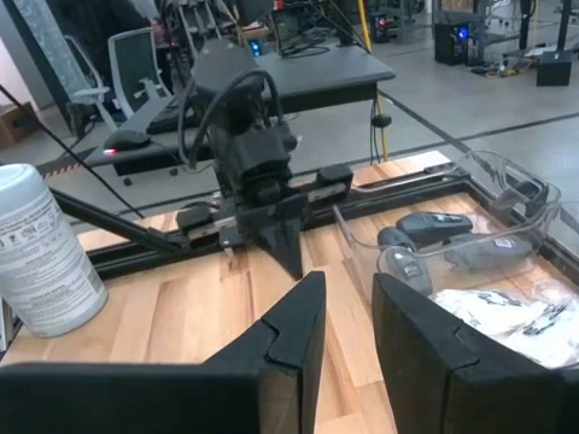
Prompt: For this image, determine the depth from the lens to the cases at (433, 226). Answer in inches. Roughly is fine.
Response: approx. 21 inches

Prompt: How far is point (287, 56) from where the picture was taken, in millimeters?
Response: approx. 1293 millimeters

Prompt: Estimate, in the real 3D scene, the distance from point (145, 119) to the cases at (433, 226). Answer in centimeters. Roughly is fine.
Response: approx. 92 centimeters

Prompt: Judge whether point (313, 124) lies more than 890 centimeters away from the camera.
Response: no

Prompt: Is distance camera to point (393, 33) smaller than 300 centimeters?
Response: no

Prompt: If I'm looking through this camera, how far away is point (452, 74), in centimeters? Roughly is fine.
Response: approx. 446 centimeters

